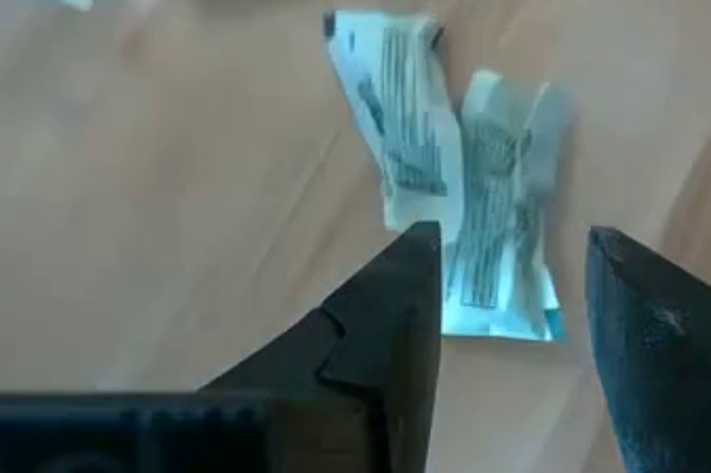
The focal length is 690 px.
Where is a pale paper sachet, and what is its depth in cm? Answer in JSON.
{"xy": [378, 43], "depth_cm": 16.8}
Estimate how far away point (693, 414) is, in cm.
7.0
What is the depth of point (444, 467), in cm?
15.6
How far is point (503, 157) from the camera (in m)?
0.162
